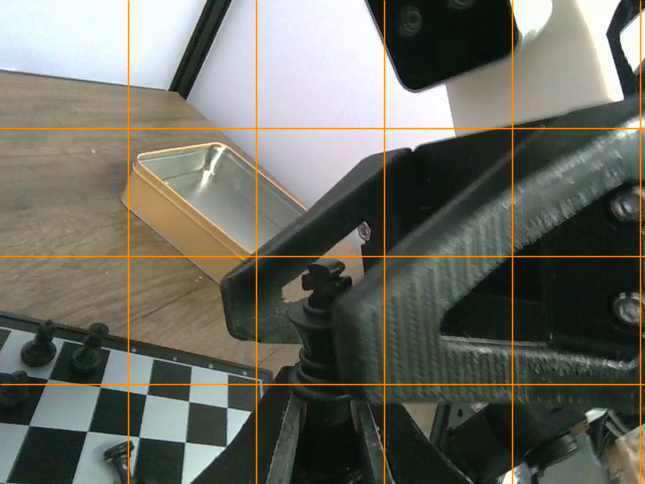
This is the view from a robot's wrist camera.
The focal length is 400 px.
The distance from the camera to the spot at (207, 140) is 70 cm.
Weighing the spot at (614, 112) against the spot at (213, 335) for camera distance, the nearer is the spot at (614, 112).
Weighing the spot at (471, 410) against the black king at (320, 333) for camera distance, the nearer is the black king at (320, 333).
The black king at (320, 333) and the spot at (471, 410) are 53 cm apart.
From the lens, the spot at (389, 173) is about 12 cm away.
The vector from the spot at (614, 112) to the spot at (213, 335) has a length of 37 cm.
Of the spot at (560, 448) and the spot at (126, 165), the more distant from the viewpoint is the spot at (126, 165).
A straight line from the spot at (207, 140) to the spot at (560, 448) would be 66 cm long.
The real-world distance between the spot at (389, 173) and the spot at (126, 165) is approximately 48 cm.
